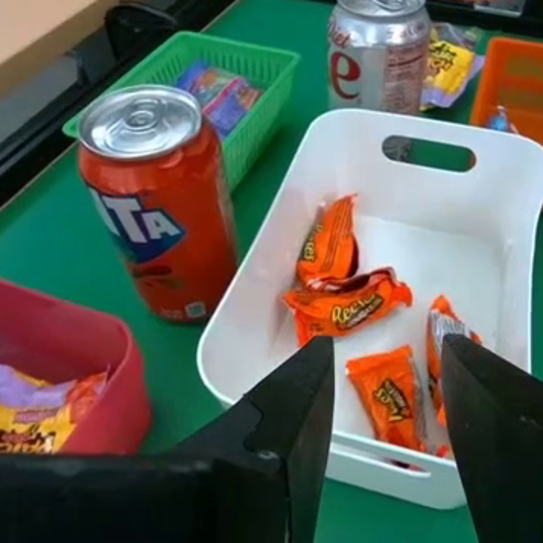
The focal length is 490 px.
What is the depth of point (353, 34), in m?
0.292
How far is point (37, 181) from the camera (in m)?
0.379
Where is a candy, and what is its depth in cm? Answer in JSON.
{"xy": [384, 374], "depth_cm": 25.4}
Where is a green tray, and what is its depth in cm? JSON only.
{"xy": [265, 64], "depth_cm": 39.5}
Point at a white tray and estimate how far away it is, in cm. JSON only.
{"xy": [444, 222], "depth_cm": 33.1}
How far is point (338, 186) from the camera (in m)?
0.325
